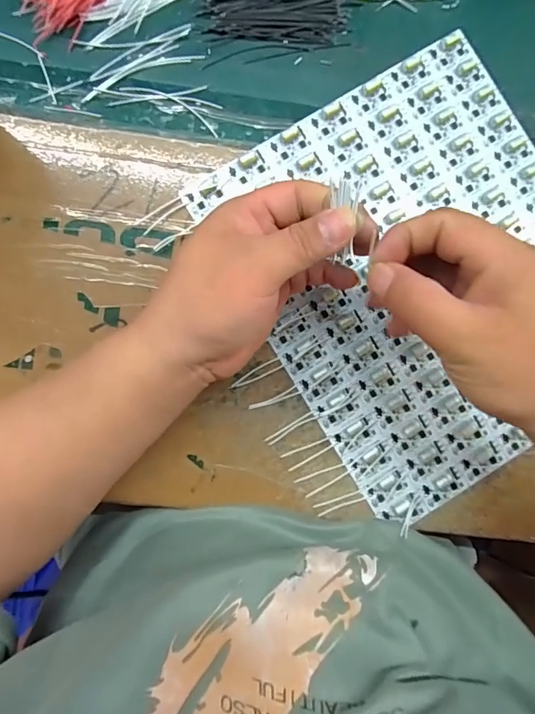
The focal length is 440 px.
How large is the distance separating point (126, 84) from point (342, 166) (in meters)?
0.166

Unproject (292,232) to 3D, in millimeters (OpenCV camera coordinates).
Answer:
(12, -63, 216)

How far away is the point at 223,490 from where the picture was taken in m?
0.326

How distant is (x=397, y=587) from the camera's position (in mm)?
281

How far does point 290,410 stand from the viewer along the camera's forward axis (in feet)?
1.064

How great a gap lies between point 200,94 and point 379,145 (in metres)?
0.135

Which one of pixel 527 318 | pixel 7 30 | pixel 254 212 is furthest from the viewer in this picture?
pixel 7 30

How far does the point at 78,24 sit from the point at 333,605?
0.413 m

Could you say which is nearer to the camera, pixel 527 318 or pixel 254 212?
pixel 527 318

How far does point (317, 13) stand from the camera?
0.983 feet

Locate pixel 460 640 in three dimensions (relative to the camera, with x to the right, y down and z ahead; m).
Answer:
(0.124, 0.181, 0.301)

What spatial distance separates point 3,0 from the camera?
0.290 m

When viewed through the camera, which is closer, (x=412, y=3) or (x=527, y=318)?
(x=527, y=318)

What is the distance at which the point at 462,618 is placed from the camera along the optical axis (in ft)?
1.023

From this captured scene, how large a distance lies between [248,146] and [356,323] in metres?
0.151

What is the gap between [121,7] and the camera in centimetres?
29.1

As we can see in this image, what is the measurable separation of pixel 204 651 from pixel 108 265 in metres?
0.237

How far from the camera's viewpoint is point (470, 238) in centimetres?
20.3

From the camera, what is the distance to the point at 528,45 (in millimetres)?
317

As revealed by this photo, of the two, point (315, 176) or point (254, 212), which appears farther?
point (315, 176)

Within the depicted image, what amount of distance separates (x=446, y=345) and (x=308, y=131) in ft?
0.656

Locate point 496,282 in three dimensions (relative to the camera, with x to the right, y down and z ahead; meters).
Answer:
(0.101, -0.033, 0.194)

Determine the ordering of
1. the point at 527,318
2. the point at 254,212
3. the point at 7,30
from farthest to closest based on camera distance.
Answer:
the point at 7,30
the point at 254,212
the point at 527,318
